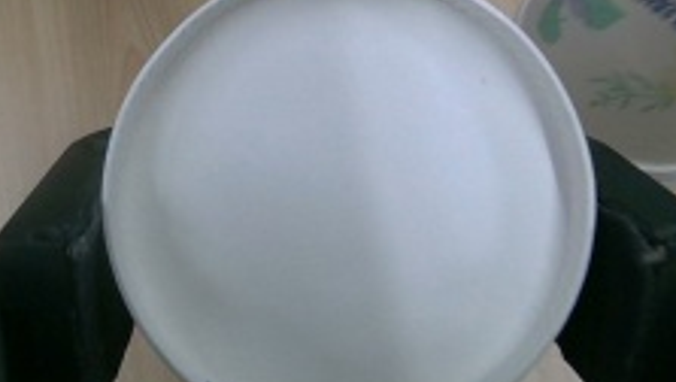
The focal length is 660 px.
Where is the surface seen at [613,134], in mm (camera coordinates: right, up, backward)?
(70, 15, -175)

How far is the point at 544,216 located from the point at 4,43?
1.026 feet

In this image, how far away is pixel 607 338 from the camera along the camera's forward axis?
0.08 m

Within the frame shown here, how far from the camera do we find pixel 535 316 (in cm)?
7.9

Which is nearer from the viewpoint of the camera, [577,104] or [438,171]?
[438,171]

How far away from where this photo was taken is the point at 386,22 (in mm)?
81

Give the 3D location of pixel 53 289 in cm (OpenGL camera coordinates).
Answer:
(-3.0, -1.0, -6.8)

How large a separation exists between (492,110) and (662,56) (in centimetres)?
8.3

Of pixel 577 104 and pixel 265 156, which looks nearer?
pixel 265 156

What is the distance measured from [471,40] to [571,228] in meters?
0.03

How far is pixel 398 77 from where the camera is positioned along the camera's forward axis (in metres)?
0.08

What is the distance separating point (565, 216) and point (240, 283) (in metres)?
0.04

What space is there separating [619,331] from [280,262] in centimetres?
3.9

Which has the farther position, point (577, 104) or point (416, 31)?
point (577, 104)

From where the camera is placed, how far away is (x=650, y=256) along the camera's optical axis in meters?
0.07

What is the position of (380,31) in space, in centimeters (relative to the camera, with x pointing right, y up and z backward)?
(0.5, 2.0, -8.1)

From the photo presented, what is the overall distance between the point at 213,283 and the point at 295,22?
0.03 m

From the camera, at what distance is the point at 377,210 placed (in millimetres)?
80

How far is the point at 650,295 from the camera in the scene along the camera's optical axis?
0.245ft

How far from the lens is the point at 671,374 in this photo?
0.08 metres

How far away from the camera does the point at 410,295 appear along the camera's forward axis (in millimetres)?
79
